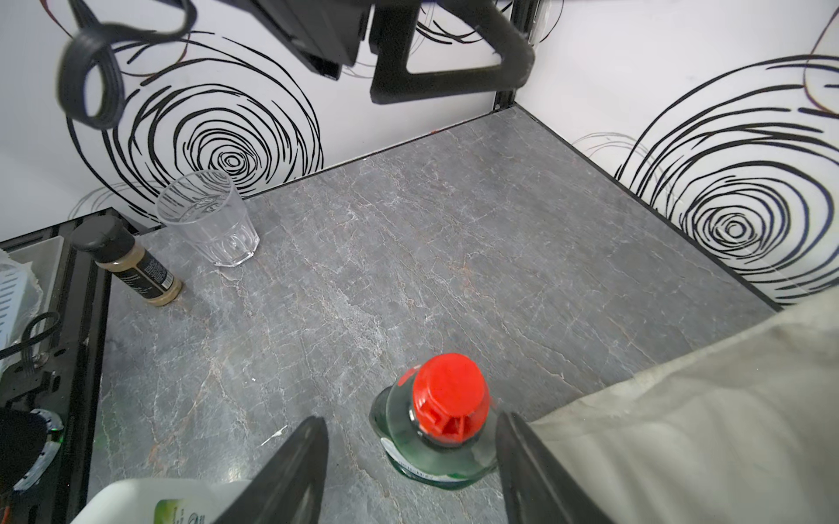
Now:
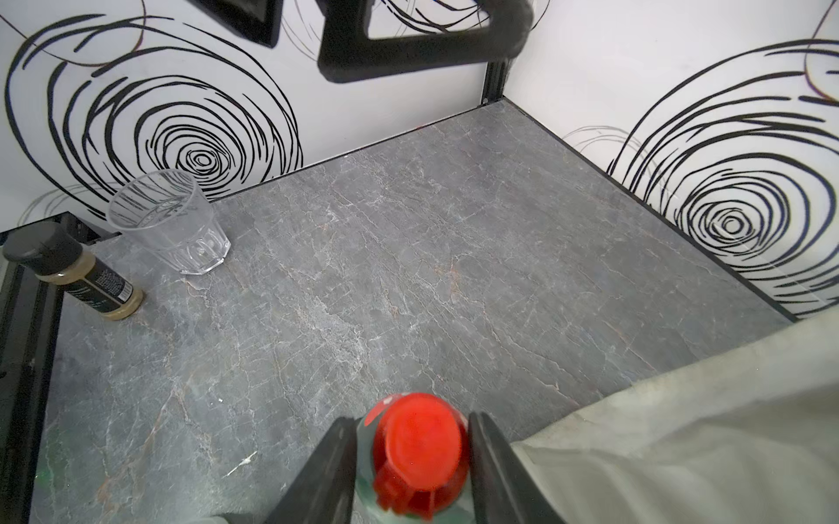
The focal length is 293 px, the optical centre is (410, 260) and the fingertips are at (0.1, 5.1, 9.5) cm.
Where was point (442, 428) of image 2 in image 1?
[470, 375]
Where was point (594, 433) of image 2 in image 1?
[596, 415]
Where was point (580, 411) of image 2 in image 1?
[583, 398]
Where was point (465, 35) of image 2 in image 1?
[483, 70]
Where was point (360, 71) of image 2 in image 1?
[401, 97]
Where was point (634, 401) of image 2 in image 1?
[634, 389]
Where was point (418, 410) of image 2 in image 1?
[451, 362]
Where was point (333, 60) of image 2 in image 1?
[382, 90]
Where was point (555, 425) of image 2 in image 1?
[560, 411]
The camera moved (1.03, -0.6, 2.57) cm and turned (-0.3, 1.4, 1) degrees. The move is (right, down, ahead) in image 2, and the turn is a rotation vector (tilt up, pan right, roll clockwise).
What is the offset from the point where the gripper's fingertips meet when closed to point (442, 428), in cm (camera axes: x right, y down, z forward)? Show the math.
Same point in image 1: (470, 375)
Lens distortion: small
Corrected for the turn = (470, 375) rotated by (0.3, -1.4, -1) degrees = (464, 372)
Parallax in y = 372 - 428 = -56 px
Pixels from centre = 372 - 260 = 112 px
Depth = (focal length · move down - pixels from centre · move ahead) / parallax = (293 · (-0.6) - 112 · 2.57) / (-56) = (-175.8 - 287.84) / (-56) = -463.64 / (-56) = 8.3 cm
Right of the camera ≈ 0.9 cm
Down from the camera ≈ 4.4 cm
Offset = (right, down, depth) - fingertips = (0.9, 4.4, 8.3) - (0.1, 5.1, 9.5) = (0.8, -0.7, -1.2) cm
Between the fingers? maybe
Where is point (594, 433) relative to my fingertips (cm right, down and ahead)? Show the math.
Same point in image 1: (596, 415)
Lens distortion: small
Corrected for the turn = (596, 415) rotated by (0.3, -1.4, -1) degrees = (588, 408)
Parallax in y = 408 - 433 = -25 px
Pixels from centre = 408 - 260 = 148 px
Depth = (focal length · move down - pixels from centre · move ahead) / parallax = (293 · (-0.6) - 148 · 2.57) / (-25) = (-175.8 - 380.36) / (-25) = -556.16 / (-25) = 22.2 cm
Right of the camera ≈ 14.0 cm
Down from the camera ≈ 12.2 cm
Offset = (right, down, depth) - fingertips = (14.0, 12.2, 22.2) - (0.1, 5.1, 9.5) = (13.9, 7.1, 12.7) cm
Between the fingers? no
